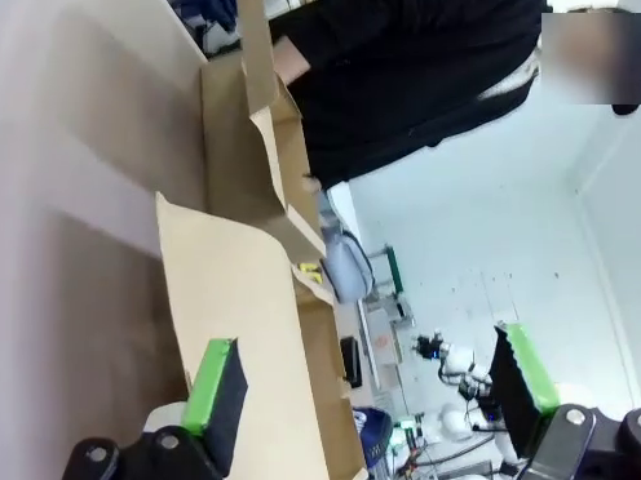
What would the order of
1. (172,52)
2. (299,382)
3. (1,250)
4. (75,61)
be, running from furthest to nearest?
(172,52) > (299,382) > (75,61) > (1,250)

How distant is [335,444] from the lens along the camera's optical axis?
0.53m

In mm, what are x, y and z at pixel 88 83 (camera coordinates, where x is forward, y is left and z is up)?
(319, 181, 119)

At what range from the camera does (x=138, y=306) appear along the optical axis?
0.33 m

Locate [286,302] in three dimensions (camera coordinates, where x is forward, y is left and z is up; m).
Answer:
(0.395, 0.029, -0.053)

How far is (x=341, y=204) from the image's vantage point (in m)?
1.85

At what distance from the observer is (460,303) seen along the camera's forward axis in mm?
3804

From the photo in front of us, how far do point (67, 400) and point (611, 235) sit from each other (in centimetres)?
422.1

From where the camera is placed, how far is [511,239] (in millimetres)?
3916

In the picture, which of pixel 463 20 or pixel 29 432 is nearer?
pixel 29 432

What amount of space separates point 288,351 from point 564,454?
310 mm

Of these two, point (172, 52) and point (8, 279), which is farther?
point (172, 52)

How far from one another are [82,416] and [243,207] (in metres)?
0.29

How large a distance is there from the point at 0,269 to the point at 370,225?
12.991ft

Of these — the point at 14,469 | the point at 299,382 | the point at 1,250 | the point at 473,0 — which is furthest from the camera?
the point at 473,0

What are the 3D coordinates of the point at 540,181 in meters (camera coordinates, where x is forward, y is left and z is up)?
(3.949, -2.012, 0.530)

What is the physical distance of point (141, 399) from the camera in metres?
0.30

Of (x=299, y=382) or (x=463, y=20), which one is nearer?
(x=299, y=382)

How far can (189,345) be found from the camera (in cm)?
24.0

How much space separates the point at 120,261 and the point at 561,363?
4.02m

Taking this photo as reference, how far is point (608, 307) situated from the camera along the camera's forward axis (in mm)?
3605

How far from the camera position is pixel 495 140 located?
343.2cm

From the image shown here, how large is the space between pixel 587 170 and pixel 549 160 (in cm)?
41.5
